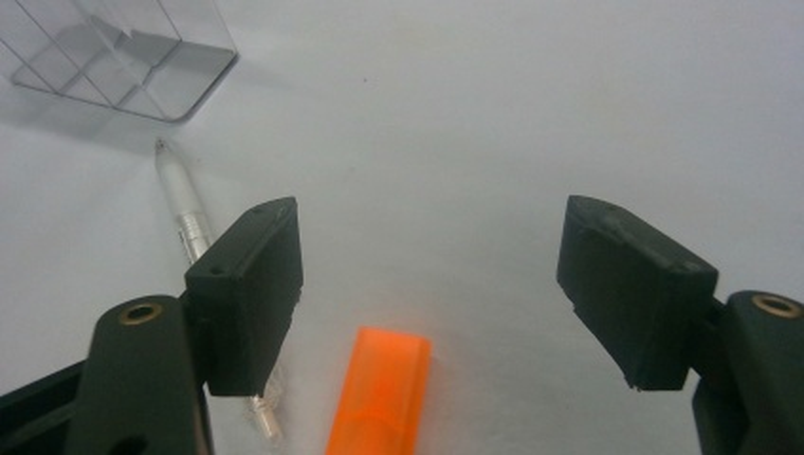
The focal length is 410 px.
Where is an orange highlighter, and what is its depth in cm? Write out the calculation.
Pixel: (376, 425)
Opposite edges: (345, 390), (421, 403)
Size in pixels = √((421 − 345)² + (403 − 390)²) = 77 px
True size ≈ 2.3 cm
Depth = focal length × true size ÷ size in pixels = 410 × 2.3 ÷ 77 = 12.2 cm
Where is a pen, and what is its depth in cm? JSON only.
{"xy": [188, 213], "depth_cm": 17.7}
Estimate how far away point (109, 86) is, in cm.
20.1
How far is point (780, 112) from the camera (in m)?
0.186
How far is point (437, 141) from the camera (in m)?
0.191
